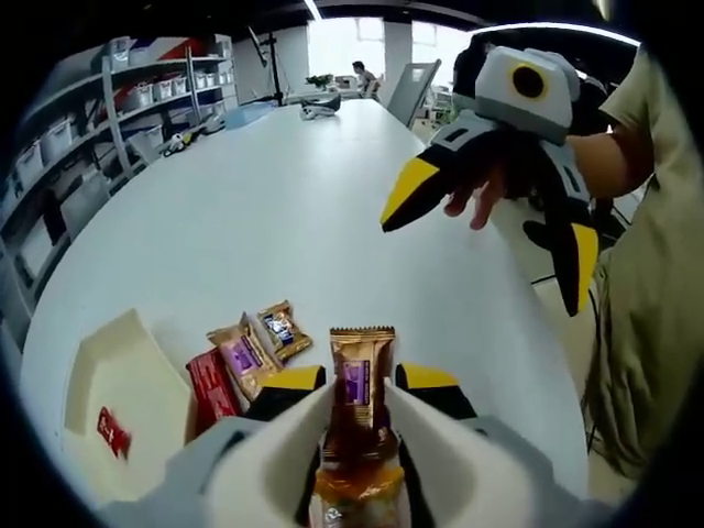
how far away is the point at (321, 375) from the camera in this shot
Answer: 10.1 cm
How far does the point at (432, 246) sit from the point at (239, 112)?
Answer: 112.2 cm
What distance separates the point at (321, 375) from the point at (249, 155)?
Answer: 53.7 cm
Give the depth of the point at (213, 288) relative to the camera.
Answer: 18.7 cm
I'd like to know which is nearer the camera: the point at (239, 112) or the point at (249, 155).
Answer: the point at (249, 155)
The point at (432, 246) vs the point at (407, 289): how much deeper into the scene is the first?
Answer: 3.6 cm
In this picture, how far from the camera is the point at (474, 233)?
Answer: 23.6 cm
